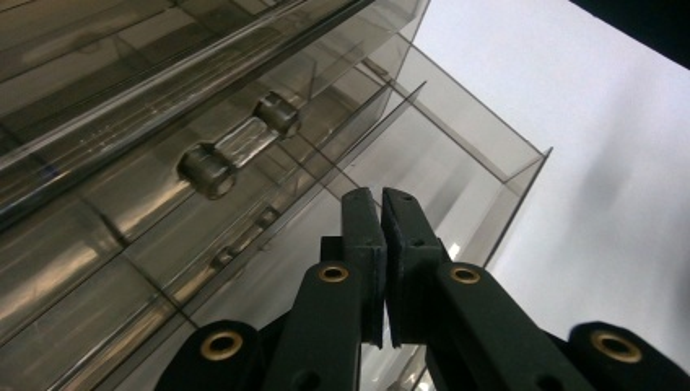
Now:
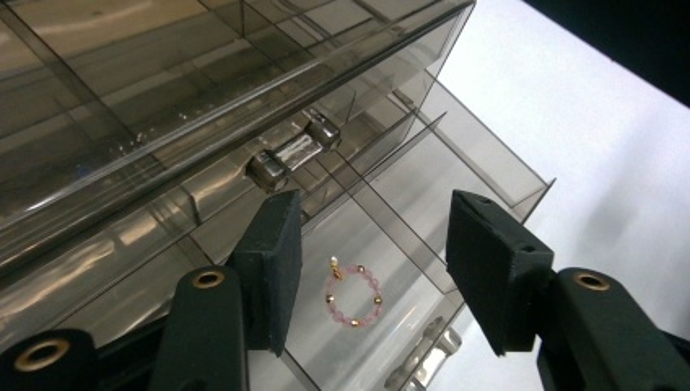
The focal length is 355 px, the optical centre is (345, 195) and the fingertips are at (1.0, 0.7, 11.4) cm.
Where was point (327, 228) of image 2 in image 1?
[301, 225]
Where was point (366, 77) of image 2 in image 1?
[327, 44]
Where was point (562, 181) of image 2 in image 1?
[553, 148]
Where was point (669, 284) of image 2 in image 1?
[669, 248]
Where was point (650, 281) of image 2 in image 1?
[649, 246]
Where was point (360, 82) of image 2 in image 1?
[319, 50]
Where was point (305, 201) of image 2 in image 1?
[274, 195]
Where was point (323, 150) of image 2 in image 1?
[278, 138]
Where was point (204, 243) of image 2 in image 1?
[145, 264]
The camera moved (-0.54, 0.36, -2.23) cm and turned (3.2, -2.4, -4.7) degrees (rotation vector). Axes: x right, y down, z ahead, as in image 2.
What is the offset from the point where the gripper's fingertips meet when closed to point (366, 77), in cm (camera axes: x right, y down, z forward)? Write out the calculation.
Match in image 1: (327, 44)
Lens distortion: small, but the shift is too small to rely on once the turn is undone
Depth ≈ 13.1 cm
Right of the camera = (x - centre x) · depth / focal length = (366 - 345) · 13.1 / 355 = 0.8 cm
Down from the camera = (y - centre y) · depth / focal length = (77 - 195) · 13.1 / 355 = -4.4 cm
From the fingertips = (right, down, depth) - fingertips = (0.8, -4.4, 13.1) - (1.0, 0.7, 11.4) = (-0.2, -5.1, 1.7) cm
Between the fingers? no
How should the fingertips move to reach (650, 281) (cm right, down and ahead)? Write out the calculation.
Match in image 1: (649, 246)
Lens distortion: small
With the camera's turn undone = (649, 246) rotated by (-3.2, 2.4, 4.7) degrees = (673, 296)
Disparity in x = 673 - 650 = 23 px
Pixels from centre = 673 - 345 = 328 px
Depth = (focal length · move right - pixels from centre · move ahead) / disparity = (355 · (-0.54) - 328 · (-2.23)) / 23 = (-191.7 - (-731.44)) / 23 = 539.74 / 23 = 23.5 cm
Right of the camera ≈ 20.5 cm
Down from the camera ≈ 5.7 cm
From the fingertips = (right, down, depth) - fingertips = (20.5, 5.7, 23.5) - (1.0, 0.7, 11.4) = (19.5, 5.0, 12.1) cm
Between the fingers? no
